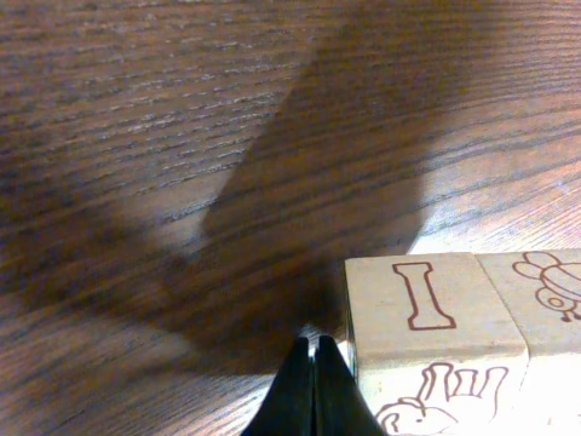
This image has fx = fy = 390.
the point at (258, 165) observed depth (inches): 3.1
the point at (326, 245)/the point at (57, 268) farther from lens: point at (326, 245)
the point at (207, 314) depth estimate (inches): 3.2
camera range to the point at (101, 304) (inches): 2.7
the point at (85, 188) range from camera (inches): 2.5
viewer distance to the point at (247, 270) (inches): 3.3
